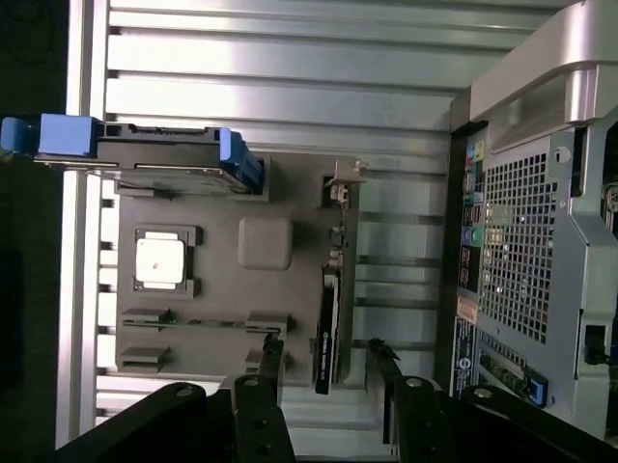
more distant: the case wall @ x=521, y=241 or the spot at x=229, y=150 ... The case wall @ x=521, y=241
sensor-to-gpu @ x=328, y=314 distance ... 27.5 cm
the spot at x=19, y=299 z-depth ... 128.2 cm
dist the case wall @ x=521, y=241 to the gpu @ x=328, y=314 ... 13.8 cm
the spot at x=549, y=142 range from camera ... 21.7 cm
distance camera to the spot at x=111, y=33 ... 35.2 cm
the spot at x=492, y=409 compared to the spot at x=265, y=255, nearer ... The spot at x=492, y=409
